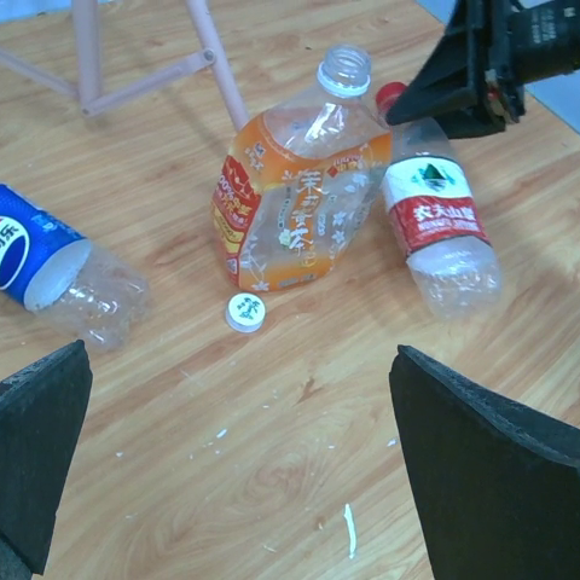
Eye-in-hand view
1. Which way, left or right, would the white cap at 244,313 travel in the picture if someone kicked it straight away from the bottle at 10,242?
right
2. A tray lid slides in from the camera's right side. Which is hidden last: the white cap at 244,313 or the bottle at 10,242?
the bottle
